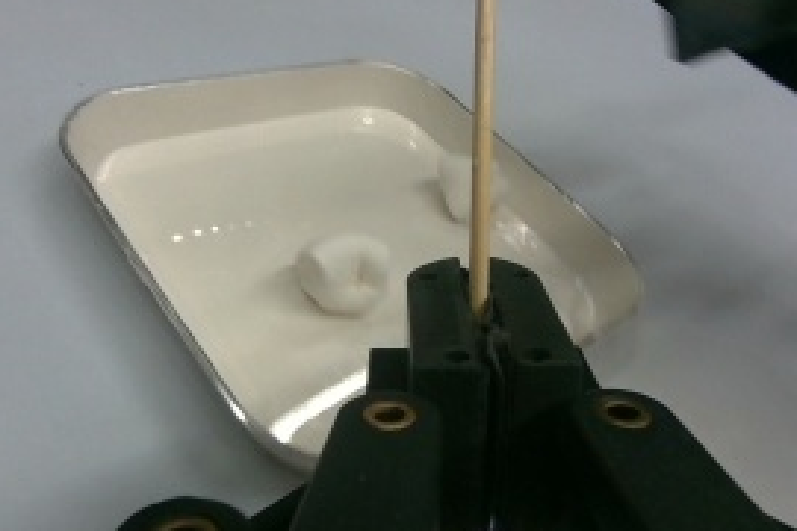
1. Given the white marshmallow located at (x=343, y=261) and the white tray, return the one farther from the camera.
white tray
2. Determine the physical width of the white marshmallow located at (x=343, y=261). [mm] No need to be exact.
28
